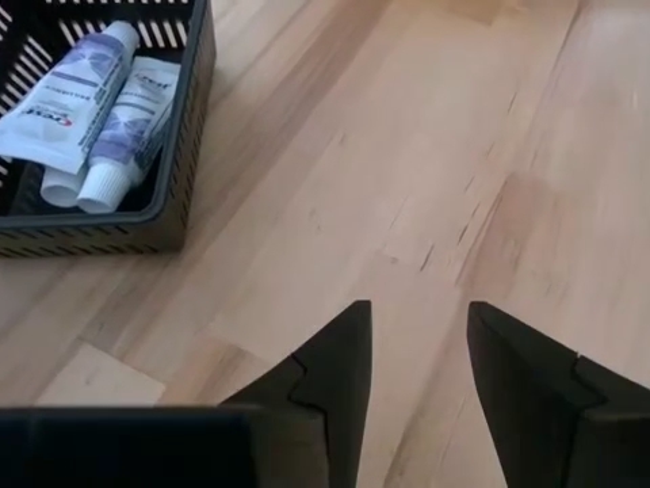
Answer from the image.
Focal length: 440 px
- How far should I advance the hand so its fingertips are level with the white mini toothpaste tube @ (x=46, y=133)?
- About 0.096 m.
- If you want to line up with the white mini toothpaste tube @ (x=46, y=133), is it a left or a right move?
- Left, that's it.
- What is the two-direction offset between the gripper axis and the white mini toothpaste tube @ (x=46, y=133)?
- Move the gripper 0.156 m left and 0.038 m up.
